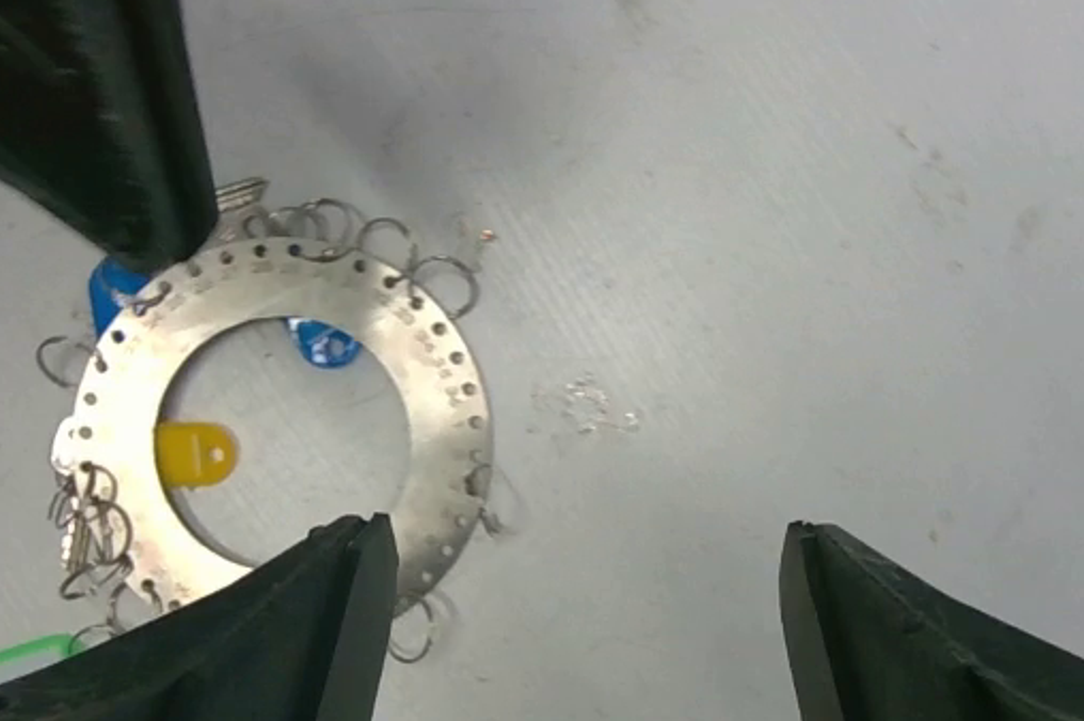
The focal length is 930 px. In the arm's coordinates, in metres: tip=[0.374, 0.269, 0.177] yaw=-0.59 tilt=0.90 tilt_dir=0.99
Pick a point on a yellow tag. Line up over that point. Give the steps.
Yellow tag: pixel (199, 453)
Spot straight below the gripper: (596, 494)
Offset right in the image: about -0.136 m
Offset up in the image: about 0.014 m
Image right, in the arm's axes = (cos(yaw), sin(yaw)) = (cos(-0.59), sin(-0.59)) = (0.831, -0.556)
Image up, in the arm's axes = (-sin(yaw), cos(yaw)) = (0.556, 0.831)
Move = offset right * image right + offset up * image up = -0.136 * (0.831, -0.556) + 0.014 * (0.556, 0.831) = (-0.105, 0.087) m
New position = tip + move = (0.374, 0.269) + (-0.105, 0.087) = (0.269, 0.356) m
Distance to move = sqrt((-0.105)^2 + 0.087^2) = 0.136 m
Lined up before moving (within 0.02 m)? 0.136 >= 0.02, so no
